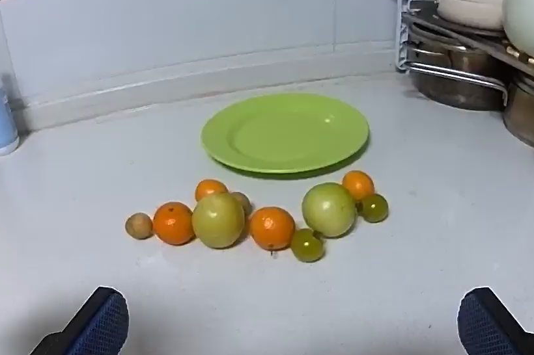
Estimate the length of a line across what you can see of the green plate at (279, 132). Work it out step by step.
Actual size ≈ 22.1 cm
Opposite edges: (201, 137), (368, 129)
Size in pixels = √((368 - 201)² + (137 - 129)²) = 167 px
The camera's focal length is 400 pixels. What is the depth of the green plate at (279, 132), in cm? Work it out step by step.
Distance = focal length · actual size / size in pixels = 400 · 22.1 / 167 = 52.9 cm
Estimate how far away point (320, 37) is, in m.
0.71
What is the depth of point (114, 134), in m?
0.58
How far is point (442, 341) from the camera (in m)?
0.27
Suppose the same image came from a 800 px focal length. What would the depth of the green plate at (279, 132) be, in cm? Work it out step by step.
Distance = focal length · actual size / size in pixels = 800 · 22.1 / 167 = 105.9 cm
